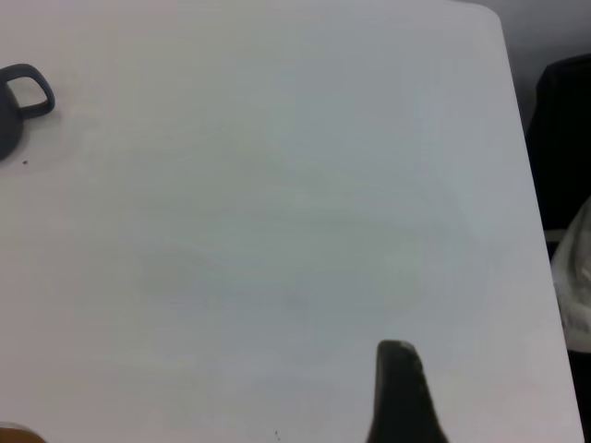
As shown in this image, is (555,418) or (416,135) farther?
(416,135)

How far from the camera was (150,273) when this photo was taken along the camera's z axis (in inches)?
19.21

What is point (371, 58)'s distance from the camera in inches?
25.12

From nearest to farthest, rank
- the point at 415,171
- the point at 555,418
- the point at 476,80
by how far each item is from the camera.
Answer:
1. the point at 555,418
2. the point at 415,171
3. the point at 476,80

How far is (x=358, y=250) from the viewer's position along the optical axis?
51.3 cm

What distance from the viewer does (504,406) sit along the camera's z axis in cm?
45.1

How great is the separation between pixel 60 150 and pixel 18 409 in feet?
0.798

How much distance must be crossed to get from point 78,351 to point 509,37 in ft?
2.126

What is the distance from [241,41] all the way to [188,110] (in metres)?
0.117

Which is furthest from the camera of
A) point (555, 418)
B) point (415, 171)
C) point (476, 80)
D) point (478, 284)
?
point (476, 80)

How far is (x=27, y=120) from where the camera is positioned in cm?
56.1

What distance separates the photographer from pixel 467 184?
1.831 feet

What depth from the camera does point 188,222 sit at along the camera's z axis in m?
0.516

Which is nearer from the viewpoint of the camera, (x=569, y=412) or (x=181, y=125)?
(x=569, y=412)

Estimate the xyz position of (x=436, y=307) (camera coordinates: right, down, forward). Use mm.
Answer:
(127, 71, 489)

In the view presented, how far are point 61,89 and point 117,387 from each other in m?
0.321

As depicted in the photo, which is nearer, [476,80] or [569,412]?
[569,412]

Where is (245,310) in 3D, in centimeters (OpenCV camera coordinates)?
(-3.8, 7.2, 47.7)

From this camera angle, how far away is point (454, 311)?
1.602ft

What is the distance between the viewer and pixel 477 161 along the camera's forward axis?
57.4 centimetres

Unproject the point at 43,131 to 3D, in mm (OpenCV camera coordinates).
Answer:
(-242, -93, 556)

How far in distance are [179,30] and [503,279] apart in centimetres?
43.6

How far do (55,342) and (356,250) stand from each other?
26.5cm
